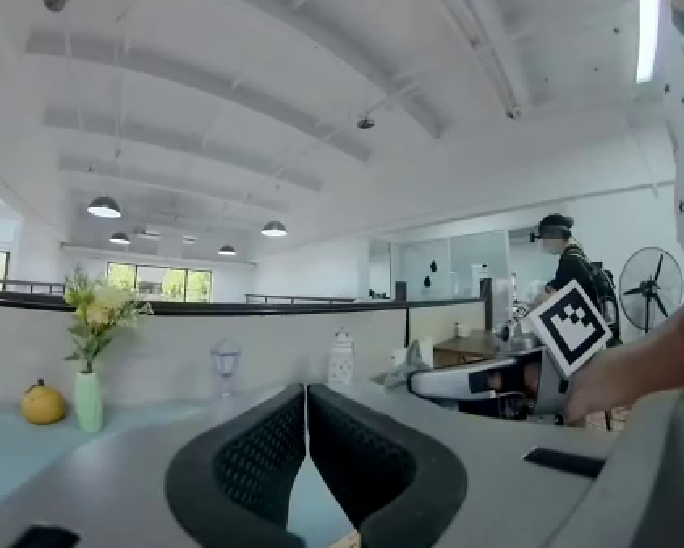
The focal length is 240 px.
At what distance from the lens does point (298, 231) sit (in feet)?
19.21

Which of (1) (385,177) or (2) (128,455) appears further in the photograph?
(1) (385,177)

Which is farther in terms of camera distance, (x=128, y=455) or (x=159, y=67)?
(x=159, y=67)

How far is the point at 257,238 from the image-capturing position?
225.57 inches

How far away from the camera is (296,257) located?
18.204 ft

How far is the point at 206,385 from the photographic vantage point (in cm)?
56.7

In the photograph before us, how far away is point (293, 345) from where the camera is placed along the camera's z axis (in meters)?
0.79

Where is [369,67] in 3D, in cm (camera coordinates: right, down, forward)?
(39.9, -236.8, 232.8)

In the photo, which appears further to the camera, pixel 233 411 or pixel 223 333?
pixel 223 333

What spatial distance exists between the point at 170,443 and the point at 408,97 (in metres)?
3.82

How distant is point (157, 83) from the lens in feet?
6.87

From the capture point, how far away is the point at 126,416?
0.37 meters

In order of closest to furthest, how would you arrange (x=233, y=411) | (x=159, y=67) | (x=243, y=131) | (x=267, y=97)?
(x=233, y=411), (x=159, y=67), (x=267, y=97), (x=243, y=131)

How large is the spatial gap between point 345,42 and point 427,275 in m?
4.55

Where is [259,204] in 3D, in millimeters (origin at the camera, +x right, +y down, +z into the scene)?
(-1997, -1725, 5621)

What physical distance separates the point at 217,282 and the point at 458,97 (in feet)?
17.39

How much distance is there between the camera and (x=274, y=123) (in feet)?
10.99

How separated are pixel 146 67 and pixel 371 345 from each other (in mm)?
3708

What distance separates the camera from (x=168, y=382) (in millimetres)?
499

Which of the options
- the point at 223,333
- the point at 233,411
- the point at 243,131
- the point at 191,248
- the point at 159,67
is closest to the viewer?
the point at 233,411

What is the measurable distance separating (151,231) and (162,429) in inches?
224.98

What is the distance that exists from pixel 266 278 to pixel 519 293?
5.35 meters

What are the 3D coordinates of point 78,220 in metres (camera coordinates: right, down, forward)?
(-5.622, -1.159, 3.388)
